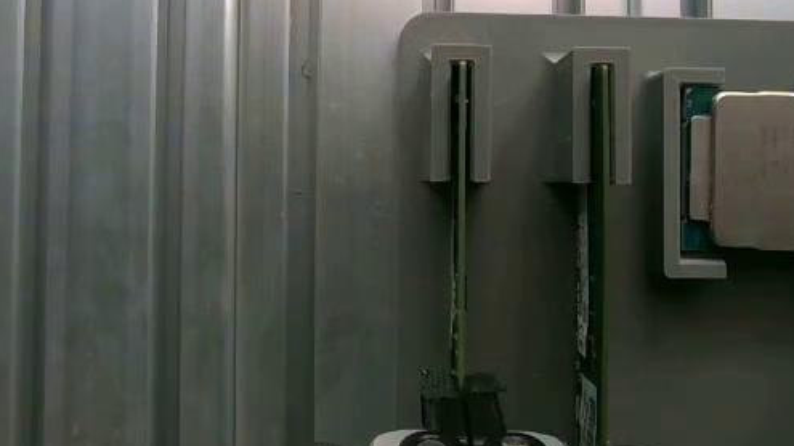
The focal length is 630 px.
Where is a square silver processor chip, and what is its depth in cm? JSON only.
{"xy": [777, 140], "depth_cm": 17.1}
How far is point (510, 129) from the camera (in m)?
0.183
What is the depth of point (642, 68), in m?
0.185
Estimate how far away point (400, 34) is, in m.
0.189
